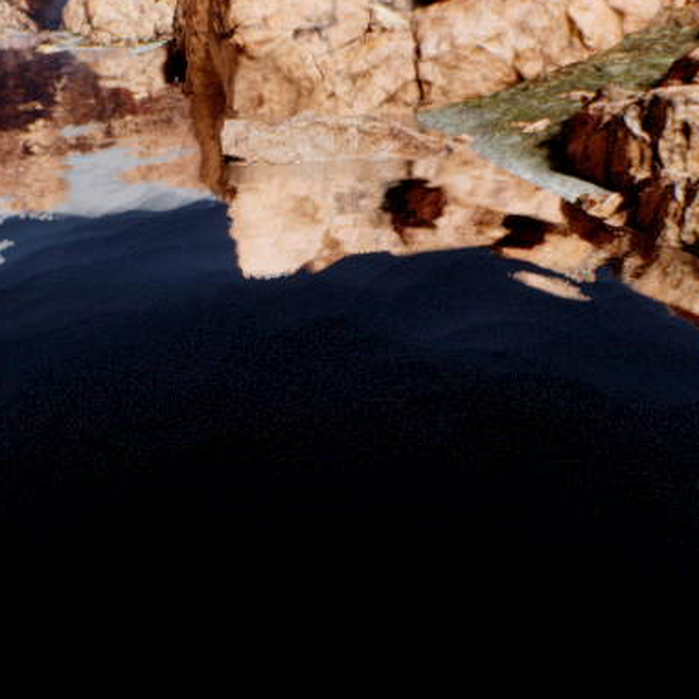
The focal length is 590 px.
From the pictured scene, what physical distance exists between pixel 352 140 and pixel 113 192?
13.2 metres

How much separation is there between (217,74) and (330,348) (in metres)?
42.2

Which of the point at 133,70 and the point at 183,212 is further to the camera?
the point at 133,70

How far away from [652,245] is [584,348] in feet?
28.9

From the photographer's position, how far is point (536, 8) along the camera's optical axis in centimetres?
4233

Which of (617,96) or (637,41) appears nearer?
(617,96)

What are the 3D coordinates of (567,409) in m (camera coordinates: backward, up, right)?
(-13.85, -1.25, 4.76)

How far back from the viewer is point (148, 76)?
55.2m

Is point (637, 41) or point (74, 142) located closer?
point (74, 142)

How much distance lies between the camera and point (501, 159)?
3197 centimetres

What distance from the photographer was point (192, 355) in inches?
584

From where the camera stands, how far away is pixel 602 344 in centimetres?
1636

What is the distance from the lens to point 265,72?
136 feet

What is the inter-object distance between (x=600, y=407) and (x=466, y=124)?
2877cm

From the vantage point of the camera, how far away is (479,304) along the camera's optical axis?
1803 centimetres

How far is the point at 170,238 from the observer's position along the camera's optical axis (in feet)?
70.2

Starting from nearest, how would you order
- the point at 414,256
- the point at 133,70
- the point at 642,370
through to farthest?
the point at 642,370, the point at 414,256, the point at 133,70

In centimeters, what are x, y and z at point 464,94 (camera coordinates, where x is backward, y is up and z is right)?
(-4197, 1841, 817)

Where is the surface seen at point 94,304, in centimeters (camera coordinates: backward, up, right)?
(-1684, 136, -763)

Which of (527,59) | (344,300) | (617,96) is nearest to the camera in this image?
(344,300)

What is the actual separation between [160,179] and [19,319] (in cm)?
1393

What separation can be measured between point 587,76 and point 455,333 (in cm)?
3168

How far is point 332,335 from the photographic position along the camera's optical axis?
16.1 m
